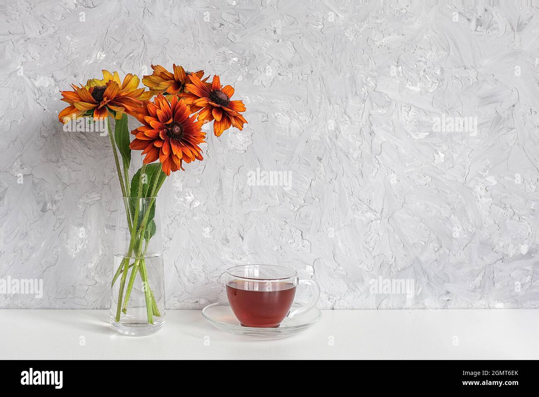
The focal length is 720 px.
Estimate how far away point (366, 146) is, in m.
0.95
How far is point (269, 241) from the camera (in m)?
0.96
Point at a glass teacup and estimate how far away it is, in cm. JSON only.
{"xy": [265, 294], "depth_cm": 85.7}
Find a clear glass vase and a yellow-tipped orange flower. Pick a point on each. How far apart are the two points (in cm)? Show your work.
Clear glass vase: pixel (137, 268), depth ≈ 86.3 cm
Yellow-tipped orange flower: pixel (103, 97), depth ≈ 81.7 cm
Difference across the image ≈ 20.2 cm
Depth difference = 86.3 - 81.7 = 4.6 cm
Straight-line distance = √(difference across the image² + depth difference²) = √(20.2² + 4.6²) = 20.7 cm
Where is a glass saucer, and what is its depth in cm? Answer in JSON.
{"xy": [233, 326], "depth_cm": 86.2}
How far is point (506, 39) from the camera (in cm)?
95.3
